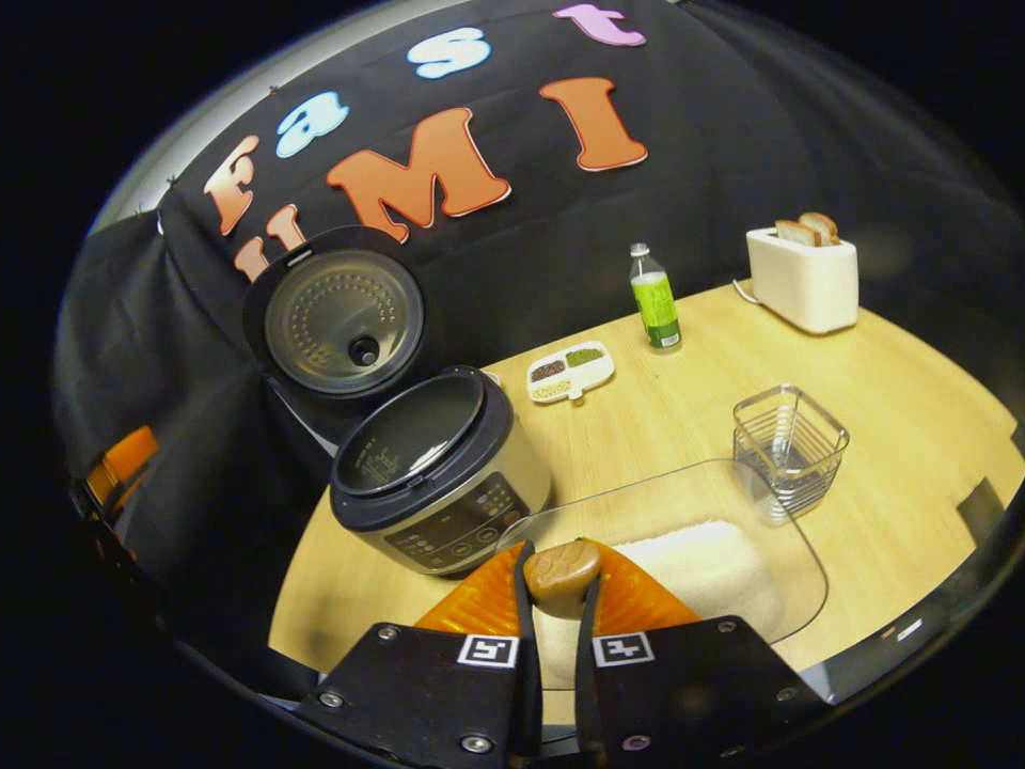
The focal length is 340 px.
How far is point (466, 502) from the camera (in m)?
0.26
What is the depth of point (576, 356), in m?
0.65
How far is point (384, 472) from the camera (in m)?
0.39
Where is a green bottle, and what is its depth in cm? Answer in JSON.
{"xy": [655, 310], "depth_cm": 53.6}
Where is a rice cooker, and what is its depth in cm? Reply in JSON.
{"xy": [436, 486], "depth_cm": 25.0}
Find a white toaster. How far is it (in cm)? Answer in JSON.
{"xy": [806, 280], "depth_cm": 38.6}
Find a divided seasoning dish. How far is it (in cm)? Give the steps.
Pixel: (570, 371)
Opposite edges: (527, 392), (610, 358)
Size in the image = √((610 − 527)² + (392 − 358)²) = 90 px
Actual size ≈ 16.5 cm
Distance = focal length × actual size ÷ size in the image = 340 × 16.5 ÷ 90 = 62.3 cm
